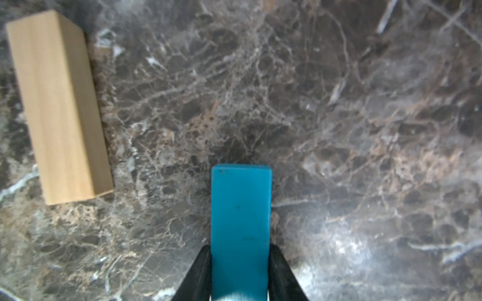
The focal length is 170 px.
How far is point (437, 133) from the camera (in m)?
0.087
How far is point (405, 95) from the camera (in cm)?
8.7
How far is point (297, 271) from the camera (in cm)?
9.8
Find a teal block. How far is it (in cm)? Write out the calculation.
Pixel: (240, 183)
Edge pixels: (211, 232), (269, 233)
Apparent span = √((269 - 211)² + (233 - 232)²) = 58 px
Physical span ≈ 2.9 cm
Depth = focal length × physical span / apparent span = 170 × 2.9 / 58 = 8.5 cm
